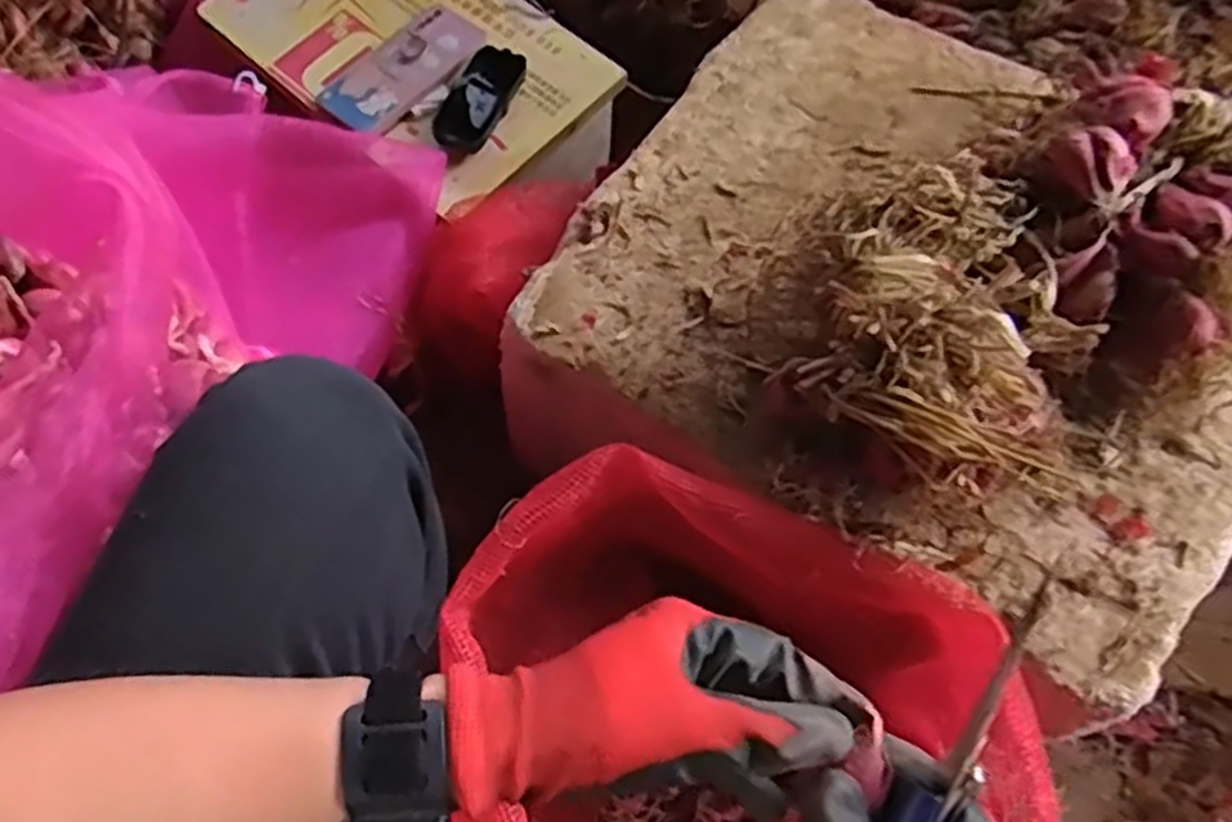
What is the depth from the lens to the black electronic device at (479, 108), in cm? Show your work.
Edge pixels: (521, 55), (448, 155)
True span parallel to the image plane ≈ 11.4 cm
Span in pixels = √((521 − 448)² + (155 − 55)²) = 124 px
Focal length ≈ 850 px
Distance from the camera = focal length × true span ÷ span in pixels = 850 × 11.4 ÷ 124 = 78.1 cm
